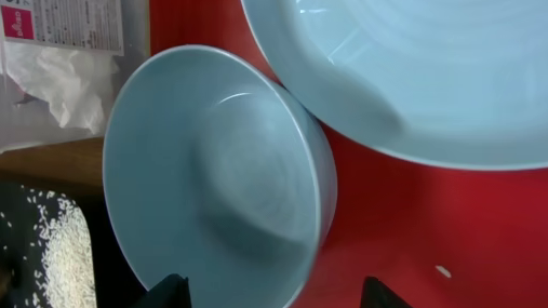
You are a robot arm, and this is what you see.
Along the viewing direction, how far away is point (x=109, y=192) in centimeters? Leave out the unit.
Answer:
16.2
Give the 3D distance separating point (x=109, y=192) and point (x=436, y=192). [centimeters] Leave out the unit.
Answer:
14.3
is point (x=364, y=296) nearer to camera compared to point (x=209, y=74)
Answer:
Yes
